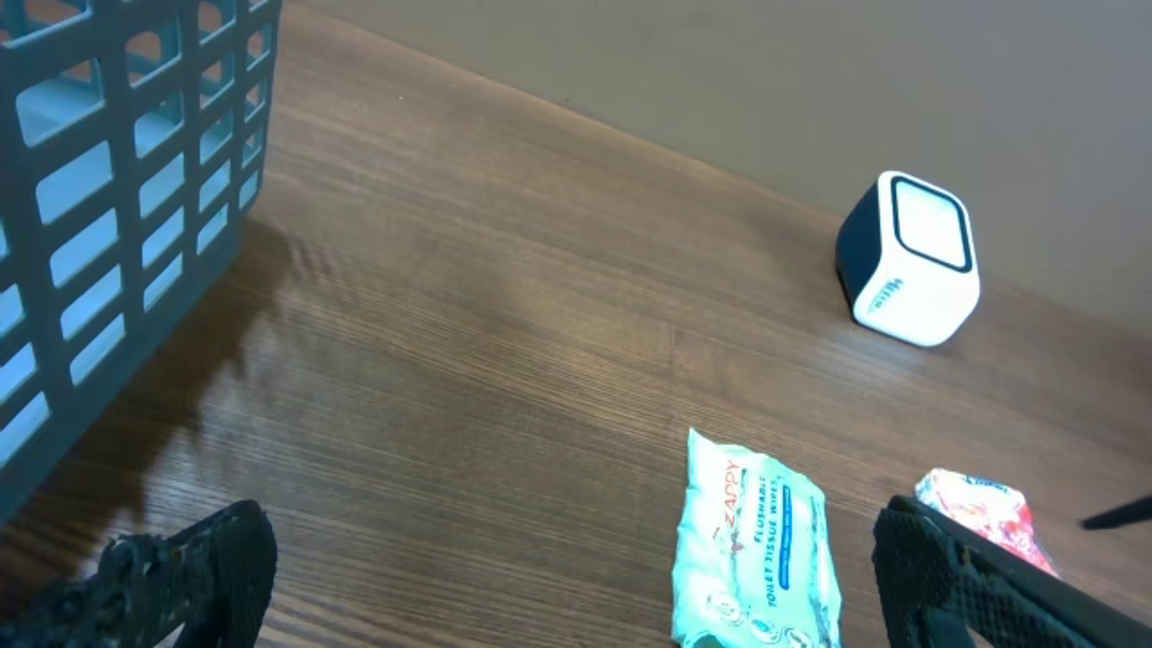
what depth is the white scanner at
Answer:
44.1 centimetres.
what depth is the teal wipes pack at
Answer:
25.5 centimetres.
What's the actual width across the white scanner?
Answer:
11.8 centimetres.
